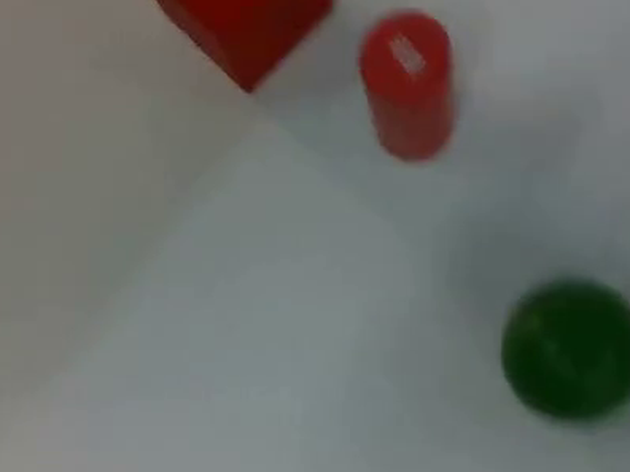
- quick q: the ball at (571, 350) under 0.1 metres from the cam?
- no
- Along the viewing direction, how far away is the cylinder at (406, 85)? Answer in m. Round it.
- around 0.30 metres
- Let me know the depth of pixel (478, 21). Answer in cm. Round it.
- around 37 centimetres
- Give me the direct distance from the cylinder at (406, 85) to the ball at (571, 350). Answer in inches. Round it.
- around 4 inches
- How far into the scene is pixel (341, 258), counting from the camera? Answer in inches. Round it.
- around 14 inches
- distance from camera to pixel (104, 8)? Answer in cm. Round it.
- around 39 centimetres
